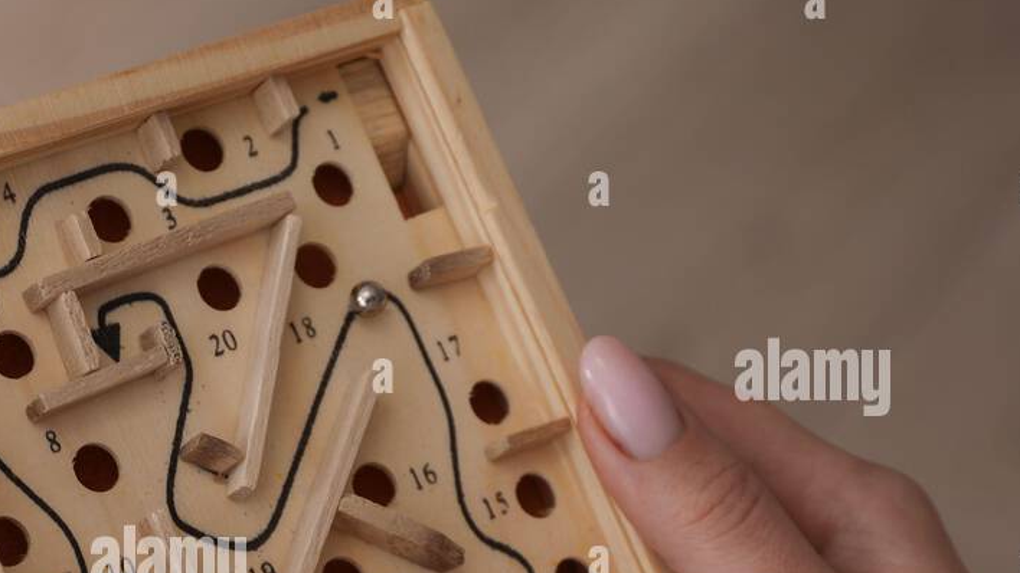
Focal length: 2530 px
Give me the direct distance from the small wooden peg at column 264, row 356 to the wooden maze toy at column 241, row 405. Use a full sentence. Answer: The wooden maze toy at column 241, row 405 lies at a distance from the small wooden peg at column 264, row 356 of about 0.9 centimetres.
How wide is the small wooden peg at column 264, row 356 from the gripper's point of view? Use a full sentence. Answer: The small wooden peg at column 264, row 356 has a width of 0.4 centimetres.
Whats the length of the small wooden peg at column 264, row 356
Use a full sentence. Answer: A ruler laid along the small wooden peg at column 264, row 356 would read about 4.4 centimetres.
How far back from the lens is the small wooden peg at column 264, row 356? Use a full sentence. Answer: The distance between the lens and the small wooden peg at column 264, row 356 is 39.2 centimetres.
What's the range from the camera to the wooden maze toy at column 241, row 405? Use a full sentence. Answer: From where the picture was taken, the wooden maze toy at column 241, row 405 is about 39.6 centimetres away.
